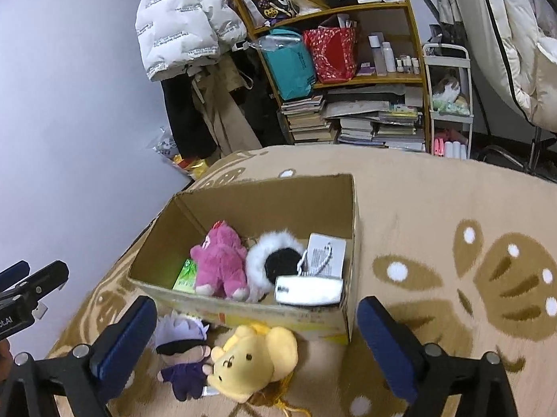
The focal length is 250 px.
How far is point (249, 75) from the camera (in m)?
1.089
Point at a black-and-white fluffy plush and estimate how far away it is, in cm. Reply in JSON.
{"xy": [278, 249], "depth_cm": 22.5}
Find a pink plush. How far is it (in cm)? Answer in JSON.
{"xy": [218, 258], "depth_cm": 28.3}
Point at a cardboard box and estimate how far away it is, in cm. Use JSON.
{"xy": [303, 205], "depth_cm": 28.7}
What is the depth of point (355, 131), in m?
1.014
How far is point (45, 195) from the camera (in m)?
0.830
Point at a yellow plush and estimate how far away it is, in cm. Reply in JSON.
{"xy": [258, 355], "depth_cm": 20.3}
